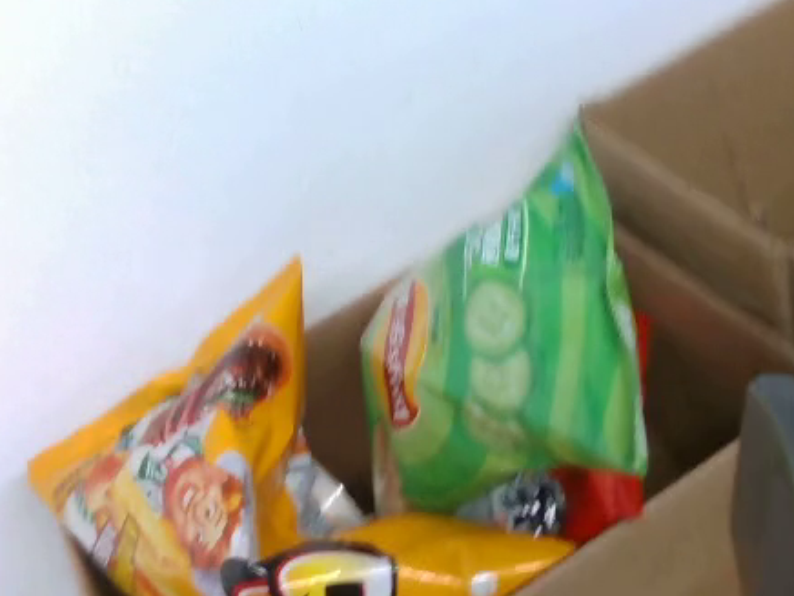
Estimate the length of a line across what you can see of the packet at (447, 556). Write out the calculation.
Physical size ≈ 11.3 cm
Opposite edges: (272, 556), (563, 556)
Apparent size = 563 − 272 = 291 px
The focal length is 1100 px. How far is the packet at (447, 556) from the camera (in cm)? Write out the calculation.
Depth = focal length × physical size ÷ apparent size = 1100 × 11.3 ÷ 291 = 42.7 cm
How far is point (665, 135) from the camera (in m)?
0.64
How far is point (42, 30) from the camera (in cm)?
49.4
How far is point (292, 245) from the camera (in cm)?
59.0
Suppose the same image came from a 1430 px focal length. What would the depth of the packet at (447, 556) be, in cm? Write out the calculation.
Depth = focal length × physical size ÷ apparent size = 1430 × 11.3 ÷ 291 = 55.5 cm
